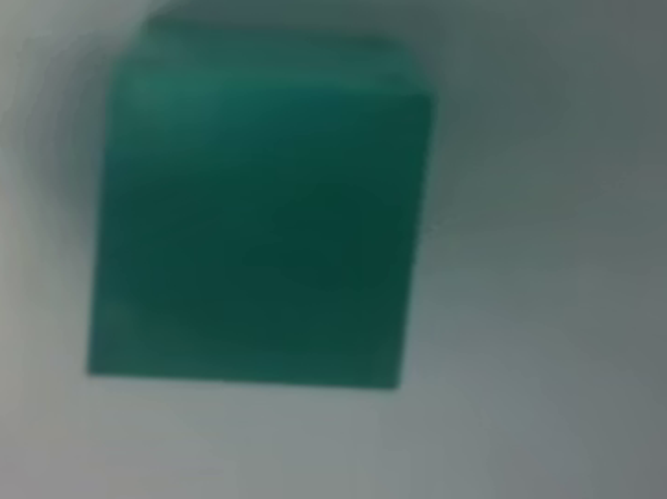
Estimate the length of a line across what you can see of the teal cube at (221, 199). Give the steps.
Actual size: about 3.7 cm
Opposite edges: (100, 190), (420, 216)
Size in the image = sqrt((420 - 100)^2 + (216 - 190)^2) = 321 px
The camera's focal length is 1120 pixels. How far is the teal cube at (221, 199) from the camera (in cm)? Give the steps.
Depth = focal length * actual size / size in the image = 1120 * 3.7 / 321 = 12.9 cm
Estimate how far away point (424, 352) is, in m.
0.169
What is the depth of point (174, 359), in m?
0.131
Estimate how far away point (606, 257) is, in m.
0.169
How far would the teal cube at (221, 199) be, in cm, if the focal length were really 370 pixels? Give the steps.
Depth = focal length * actual size / size in the image = 370 * 3.7 / 321 = 4.3 cm
